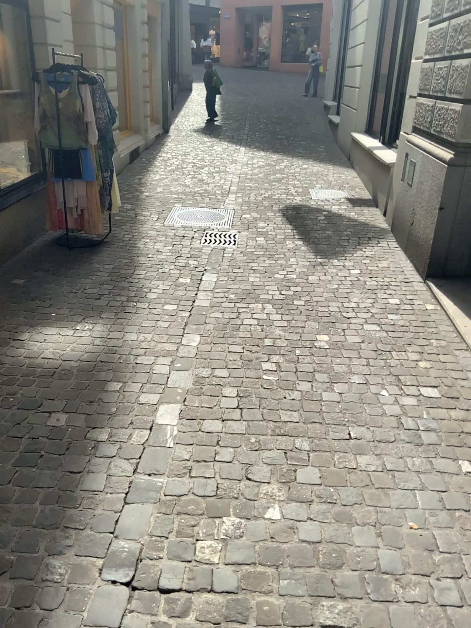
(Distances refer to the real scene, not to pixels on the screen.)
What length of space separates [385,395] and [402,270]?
2211 millimetres

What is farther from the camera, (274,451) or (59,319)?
(59,319)

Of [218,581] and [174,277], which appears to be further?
[174,277]

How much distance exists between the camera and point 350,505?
2.04 meters

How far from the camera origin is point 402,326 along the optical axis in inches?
144

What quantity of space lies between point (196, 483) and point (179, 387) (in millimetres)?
763

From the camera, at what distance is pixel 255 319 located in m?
3.69

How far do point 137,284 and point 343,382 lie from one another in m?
1.98

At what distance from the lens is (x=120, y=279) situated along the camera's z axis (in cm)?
428

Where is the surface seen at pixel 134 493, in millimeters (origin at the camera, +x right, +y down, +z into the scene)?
(-399, 746, 2088)

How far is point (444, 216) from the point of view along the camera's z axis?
165 inches

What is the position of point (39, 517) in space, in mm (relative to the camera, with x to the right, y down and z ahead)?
(-729, 786, 1944)

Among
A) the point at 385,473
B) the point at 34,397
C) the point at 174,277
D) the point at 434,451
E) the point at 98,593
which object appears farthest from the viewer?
the point at 174,277

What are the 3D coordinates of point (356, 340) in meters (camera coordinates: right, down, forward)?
(0.79, 0.22, 3.41)

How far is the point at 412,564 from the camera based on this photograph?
180cm

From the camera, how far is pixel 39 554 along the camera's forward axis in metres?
1.79

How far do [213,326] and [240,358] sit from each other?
47 centimetres

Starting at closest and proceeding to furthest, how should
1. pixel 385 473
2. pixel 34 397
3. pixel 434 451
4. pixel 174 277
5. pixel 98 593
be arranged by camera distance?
pixel 98 593
pixel 385 473
pixel 434 451
pixel 34 397
pixel 174 277

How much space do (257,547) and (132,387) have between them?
1.24 metres

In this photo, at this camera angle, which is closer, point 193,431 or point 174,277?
point 193,431

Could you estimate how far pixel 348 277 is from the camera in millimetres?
4543

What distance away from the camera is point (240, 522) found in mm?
1950

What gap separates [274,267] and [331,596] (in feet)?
10.8
